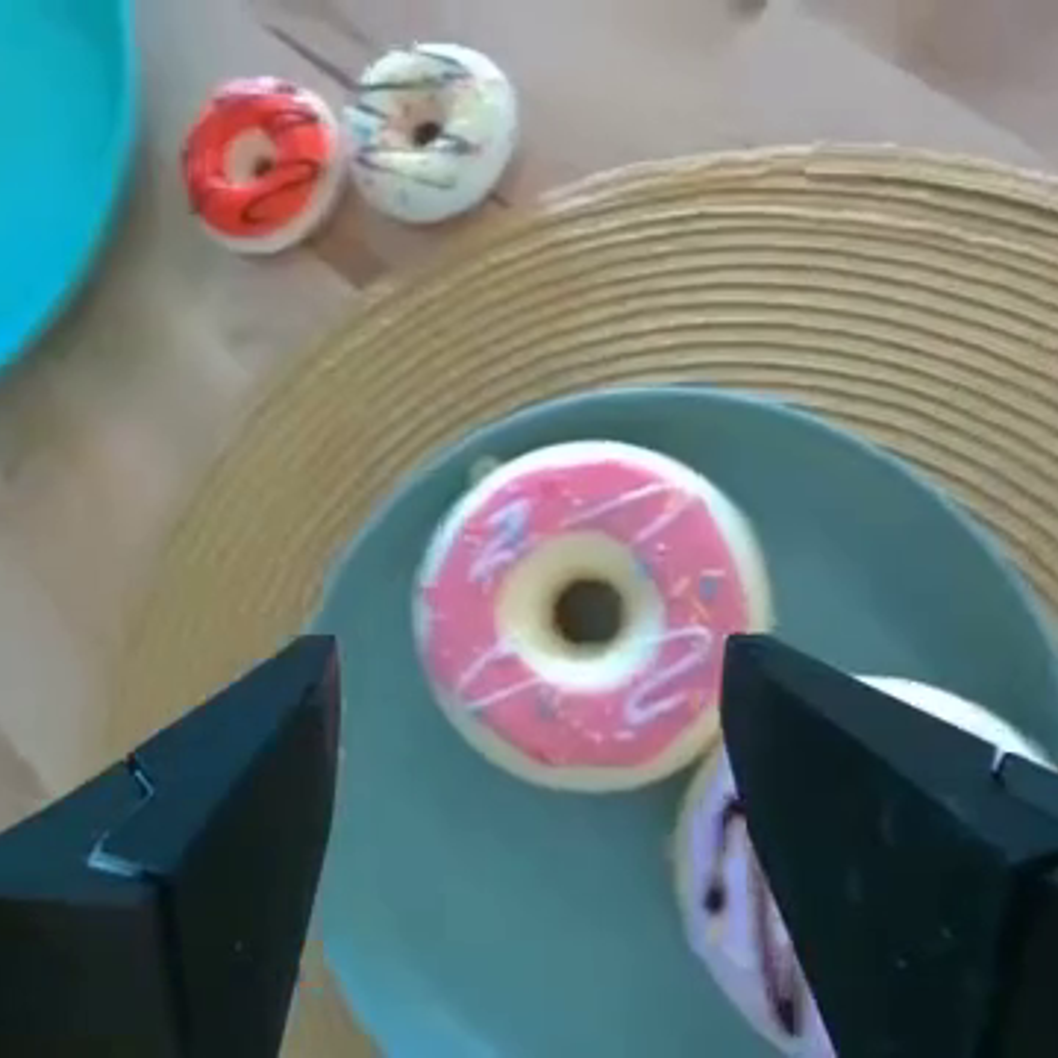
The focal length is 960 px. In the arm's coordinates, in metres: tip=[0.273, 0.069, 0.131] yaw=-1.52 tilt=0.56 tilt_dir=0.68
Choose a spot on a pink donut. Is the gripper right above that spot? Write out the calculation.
Pink donut: pixel (586, 612)
Going straight down, the gripper lands at: (680, 646)
Gap right in the image ≈ -0.022 m
Gap up in the image ≈ 0.007 m
Image right, in the arm's axes = (cos(yaw), sin(yaw)) = (cos(-1.52), sin(-1.52)) = (0.051, -0.999)
Image up, in the arm's axes = (-sin(yaw), cos(yaw)) = (0.999, 0.051)
Move = gap right · image right + gap up · image up = -0.022 · (0.051, -0.999) + 0.007 · (0.999, 0.051) = (0.006, 0.022) m
New position = tip + move = (0.273, 0.069) + (0.006, 0.022) = (0.279, 0.091) m
Distance to move = √(0.006² + 0.022²) = 0.023 m
Lined up (within 0.02 m)? 0.023 ≥ 0.02, so no
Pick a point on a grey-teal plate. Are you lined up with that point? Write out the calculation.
Grey-teal plate: pixel (404, 941)
Going straight down, the gripper lands at: (680, 646)
Gap right in the image ≈ -0.076 m
Gap up in the image ≈ -0.081 m
Image right, in the arm's axes = (cos(yaw), sin(yaw)) = (cos(-1.52), sin(-1.52)) = (0.051, -0.999)
Image up, in the arm's axes = (-sin(yaw), cos(yaw)) = (0.999, 0.051)
Move = gap right · image right + gap up · image up = -0.076 · (0.051, -0.999) + (-0.081) · (0.999, 0.051) = (-0.085, 0.072) m
New position = tip + move = (0.273, 0.069) + (-0.085, 0.072) = (0.188, 0.141) m
Distance to move = √((-0.085)² + 0.072²) = 0.111 m
Lined up (within 0.02 m)? 0.111 ≥ 0.02, so no
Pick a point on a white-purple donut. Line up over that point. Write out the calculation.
White-purple donut: pixel (736, 880)
Going straight down, the gripper lands at: (680, 646)
Gap right in the image ≈ 0.011 m
Gap up in the image ≈ -0.050 m
Image right, in the arm's axes = (cos(yaw), sin(yaw)) = (cos(-1.52), sin(-1.52)) = (0.051, -0.999)
Image up, in the arm's axes = (-sin(yaw), cos(yaw)) = (0.999, 0.051)
Move = gap right · image right + gap up · image up = 0.011 · (0.051, -0.999) + (-0.050) · (0.999, 0.051) = (-0.049, -0.014) m
New position = tip + move = (0.273, 0.069) + (-0.049, -0.014) = (0.224, 0.055) m
Distance to move = √((-0.049)² + (-0.014)²) = 0.051 m
Already lined up (within 0.02 m)? 0.051 ≥ 0.02, so no
